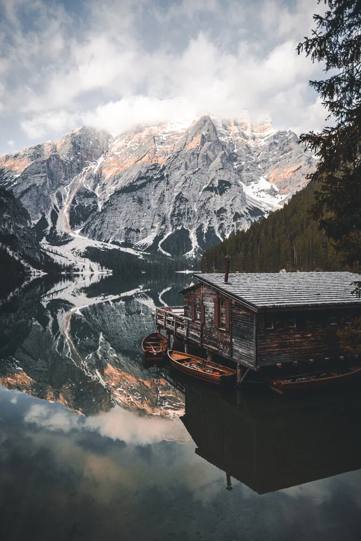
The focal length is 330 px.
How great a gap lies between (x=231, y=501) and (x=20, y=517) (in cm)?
825

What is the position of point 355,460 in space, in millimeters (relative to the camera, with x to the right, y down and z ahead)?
(8545, 9299, 16281)

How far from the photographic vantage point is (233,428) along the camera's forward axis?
20.6m

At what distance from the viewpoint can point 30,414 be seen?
23578mm

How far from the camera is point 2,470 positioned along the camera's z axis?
16.3 metres

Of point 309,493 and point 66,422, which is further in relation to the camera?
point 66,422

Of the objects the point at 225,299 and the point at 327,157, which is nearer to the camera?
the point at 327,157

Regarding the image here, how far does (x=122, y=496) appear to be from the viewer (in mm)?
13805

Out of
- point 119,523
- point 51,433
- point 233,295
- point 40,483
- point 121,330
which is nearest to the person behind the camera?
point 119,523

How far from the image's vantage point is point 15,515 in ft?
42.3

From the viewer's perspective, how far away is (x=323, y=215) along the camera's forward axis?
42.1ft

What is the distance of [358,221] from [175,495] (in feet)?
43.4

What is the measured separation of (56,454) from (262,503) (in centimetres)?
1097

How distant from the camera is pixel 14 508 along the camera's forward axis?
1334cm

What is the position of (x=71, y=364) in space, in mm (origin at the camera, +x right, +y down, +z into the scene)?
(-12104, 10448, 37062)

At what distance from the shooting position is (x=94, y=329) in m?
56.9

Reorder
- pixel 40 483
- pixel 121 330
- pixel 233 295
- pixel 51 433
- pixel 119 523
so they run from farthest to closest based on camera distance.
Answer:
1. pixel 121 330
2. pixel 233 295
3. pixel 51 433
4. pixel 40 483
5. pixel 119 523

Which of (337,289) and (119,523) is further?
(337,289)

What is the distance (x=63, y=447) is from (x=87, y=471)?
3370 millimetres

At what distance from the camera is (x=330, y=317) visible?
87.4 feet

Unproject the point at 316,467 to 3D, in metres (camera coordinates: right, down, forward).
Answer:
(6.42, 9.33, 15.75)

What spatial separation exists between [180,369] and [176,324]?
311 inches

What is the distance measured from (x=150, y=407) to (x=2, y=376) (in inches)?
662
